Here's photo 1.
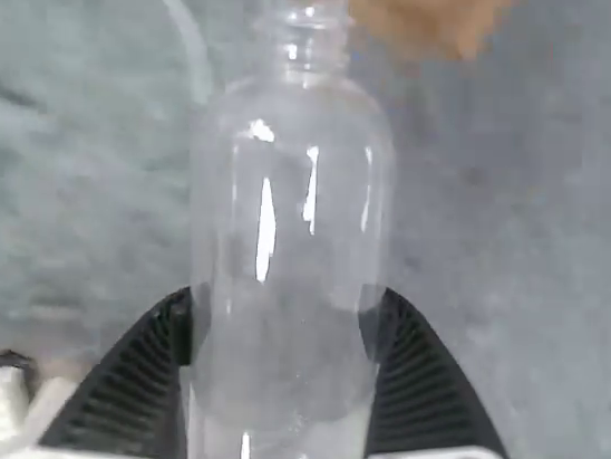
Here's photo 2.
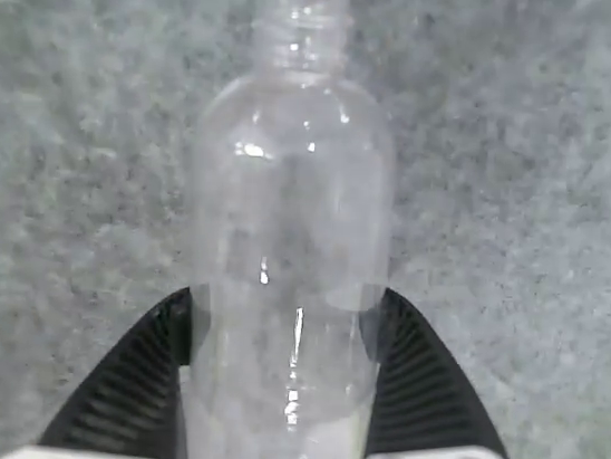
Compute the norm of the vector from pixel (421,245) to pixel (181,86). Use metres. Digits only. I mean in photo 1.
0.140
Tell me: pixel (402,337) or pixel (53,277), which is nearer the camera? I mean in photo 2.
pixel (402,337)
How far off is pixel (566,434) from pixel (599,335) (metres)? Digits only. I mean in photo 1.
0.064
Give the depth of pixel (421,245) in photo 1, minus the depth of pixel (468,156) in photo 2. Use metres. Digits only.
0.099
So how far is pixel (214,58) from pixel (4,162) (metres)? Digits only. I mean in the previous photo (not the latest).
0.104
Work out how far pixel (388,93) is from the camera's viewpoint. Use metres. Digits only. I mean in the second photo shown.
0.149
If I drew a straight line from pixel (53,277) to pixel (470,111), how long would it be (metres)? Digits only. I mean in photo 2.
0.136
